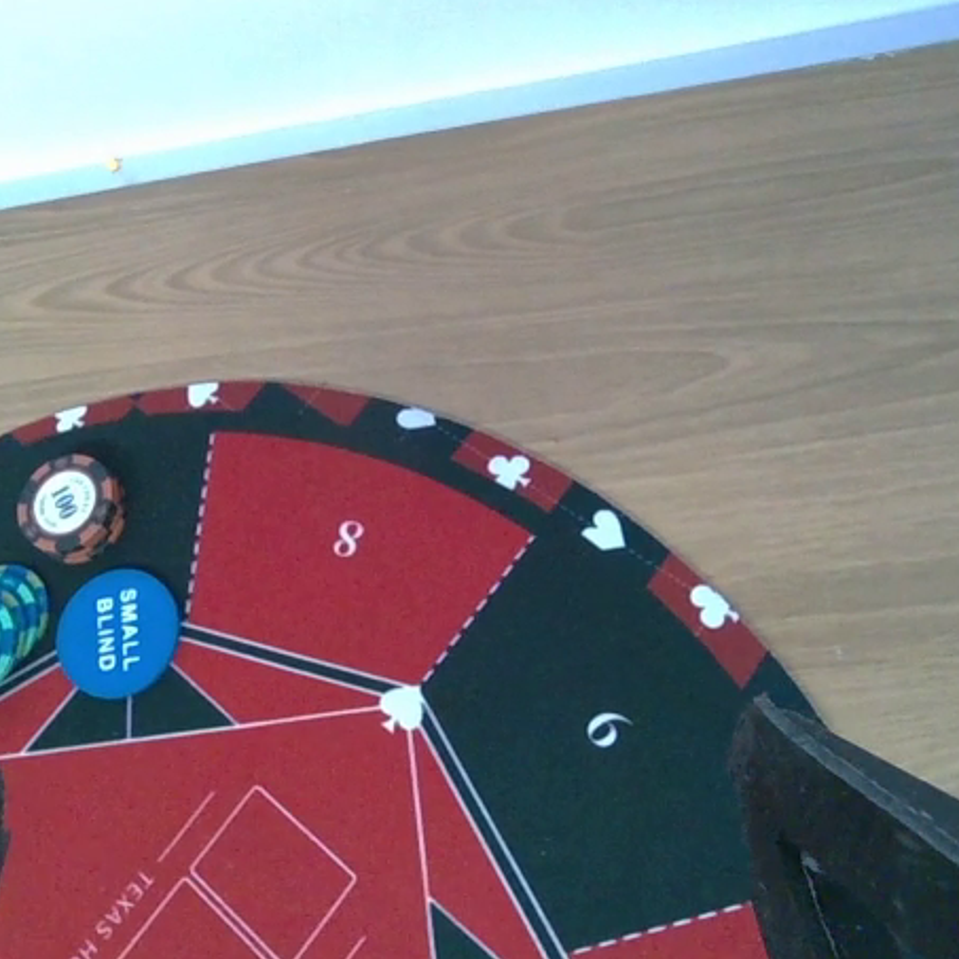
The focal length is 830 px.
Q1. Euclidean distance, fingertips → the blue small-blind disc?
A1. 0.234 metres

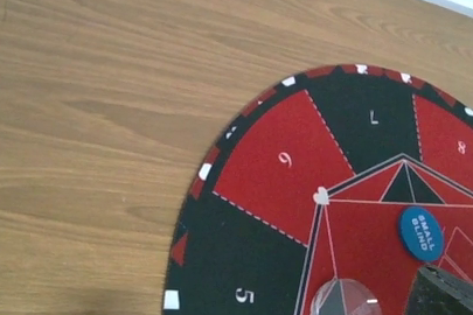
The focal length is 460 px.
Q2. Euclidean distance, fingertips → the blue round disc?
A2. 0.370 metres

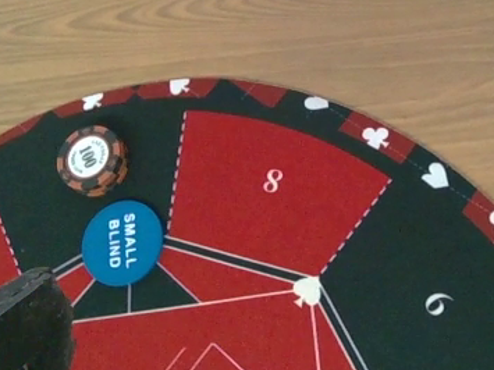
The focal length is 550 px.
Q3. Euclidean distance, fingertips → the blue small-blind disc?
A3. 0.244 metres

